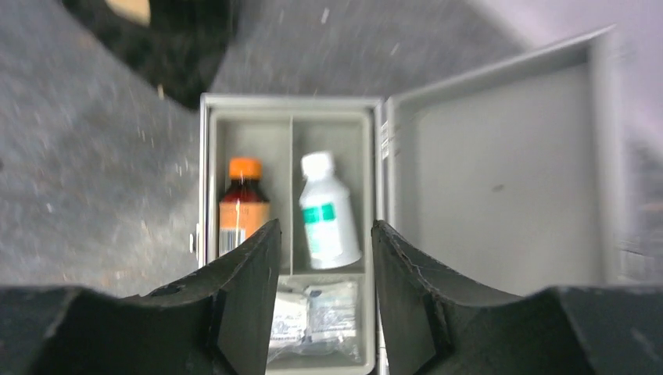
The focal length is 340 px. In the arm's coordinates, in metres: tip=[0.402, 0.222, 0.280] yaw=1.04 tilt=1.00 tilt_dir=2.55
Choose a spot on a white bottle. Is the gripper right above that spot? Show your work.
White bottle: at (337, 230)
Spot straight below the gripper: (312, 226)
Gap right in the image ≈ 0.019 m
Gap up in the image ≈ -0.003 m
Image right, in the arm's axes = (cos(yaw), sin(yaw)) = (cos(1.04), sin(1.04)) = (0.506, 0.862)
Image up, in the arm's axes = (-sin(yaw), cos(yaw)) = (-0.862, 0.506)
Move = gap right × image right + gap up × image up = 0.019 × (0.506, 0.862) + (-0.003) × (-0.862, 0.506) = (0.012, 0.015) m
Target = tip + move = (0.402, 0.222) + (0.012, 0.015) = (0.414, 0.237) m
Distance to move = √(0.012² + 0.015²) = 0.019 m
Lined up (within 0.02 m)? 0.019 < 0.02, so yes
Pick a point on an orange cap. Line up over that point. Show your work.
Orange cap: at (245, 168)
Spot straight below the gripper: (312, 226)
Gap right in the image ≈ -0.058 m
Gap up in the image ≈ 0.051 m
Image right, in the arm's axes = (cos(yaw), sin(yaw)) = (cos(1.04), sin(1.04)) = (0.506, 0.862)
Image up, in the arm's axes = (-sin(yaw), cos(yaw)) = (-0.862, 0.506)
Move = gap right × image right + gap up × image up = -0.058 × (0.506, 0.862) + 0.051 × (-0.862, 0.506) = (-0.073, -0.024) m
Target = tip + move = (0.402, 0.222) + (-0.073, -0.024) = (0.329, 0.198) m
Distance to move = √((-0.073)² + (-0.024)²) = 0.077 m
Already lined up (within 0.02 m)? 0.077 ≥ 0.02, so no
